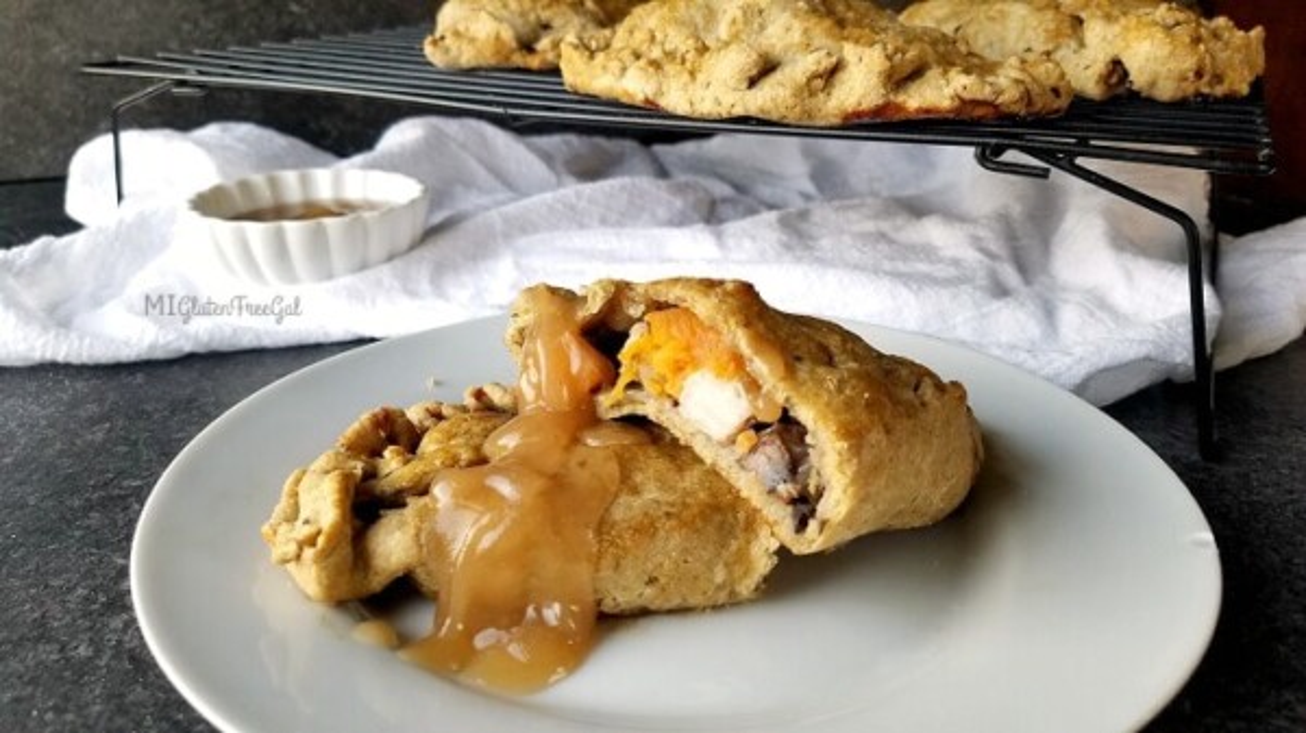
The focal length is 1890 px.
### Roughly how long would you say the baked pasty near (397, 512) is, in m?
Roughly 0.116 m.

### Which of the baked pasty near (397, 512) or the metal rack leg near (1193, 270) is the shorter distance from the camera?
The closer one is the baked pasty.

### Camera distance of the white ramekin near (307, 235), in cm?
Estimated at 60.7 cm.

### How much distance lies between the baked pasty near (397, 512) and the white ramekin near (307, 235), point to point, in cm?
The distance is about 18.8 cm.

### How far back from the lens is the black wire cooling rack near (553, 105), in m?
It's about 0.550 m away.

